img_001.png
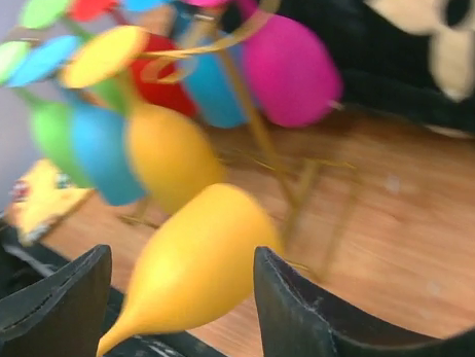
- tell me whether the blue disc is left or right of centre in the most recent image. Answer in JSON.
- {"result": "left"}
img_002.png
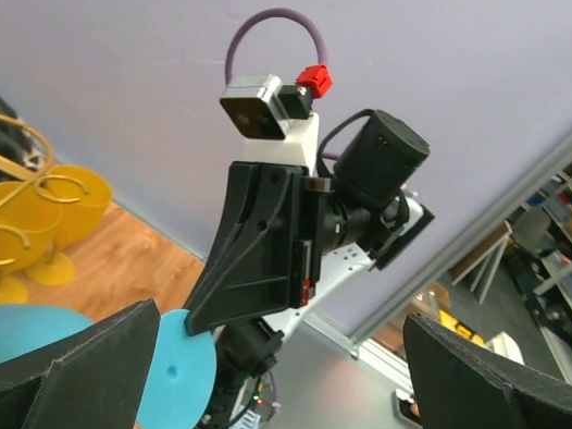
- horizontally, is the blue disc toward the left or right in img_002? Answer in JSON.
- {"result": "left"}
